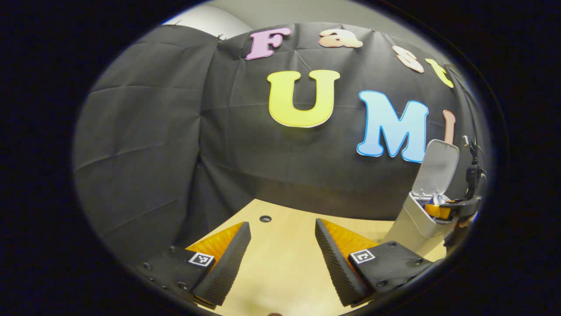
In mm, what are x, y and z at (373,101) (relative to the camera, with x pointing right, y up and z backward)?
(382, 287, -441)

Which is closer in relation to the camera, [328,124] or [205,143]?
[328,124]

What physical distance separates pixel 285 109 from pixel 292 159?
264mm

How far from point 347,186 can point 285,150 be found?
34.2cm

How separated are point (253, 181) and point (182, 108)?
2.188 ft

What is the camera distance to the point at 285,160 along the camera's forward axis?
2.132ft

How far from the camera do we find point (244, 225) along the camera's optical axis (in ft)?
0.419

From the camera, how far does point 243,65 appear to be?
640 millimetres

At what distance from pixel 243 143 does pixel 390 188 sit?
0.742 metres

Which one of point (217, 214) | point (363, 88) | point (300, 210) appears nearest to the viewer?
point (363, 88)

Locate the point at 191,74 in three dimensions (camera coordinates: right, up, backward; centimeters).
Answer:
(-58.0, 64.6, -59.3)

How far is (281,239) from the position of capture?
0.503 m

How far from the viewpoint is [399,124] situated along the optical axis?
404 mm

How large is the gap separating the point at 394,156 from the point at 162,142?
3.681ft

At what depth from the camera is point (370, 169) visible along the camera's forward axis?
0.500 metres

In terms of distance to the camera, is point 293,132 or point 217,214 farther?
point 217,214

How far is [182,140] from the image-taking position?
0.704m

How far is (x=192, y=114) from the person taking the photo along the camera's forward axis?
28.55 inches

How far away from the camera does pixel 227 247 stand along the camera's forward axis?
0.085 m

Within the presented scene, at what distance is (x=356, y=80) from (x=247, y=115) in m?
0.574

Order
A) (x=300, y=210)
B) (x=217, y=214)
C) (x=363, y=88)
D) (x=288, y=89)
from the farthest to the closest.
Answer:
(x=217, y=214)
(x=300, y=210)
(x=288, y=89)
(x=363, y=88)

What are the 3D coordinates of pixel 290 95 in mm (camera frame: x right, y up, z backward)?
(41, 346, -574)
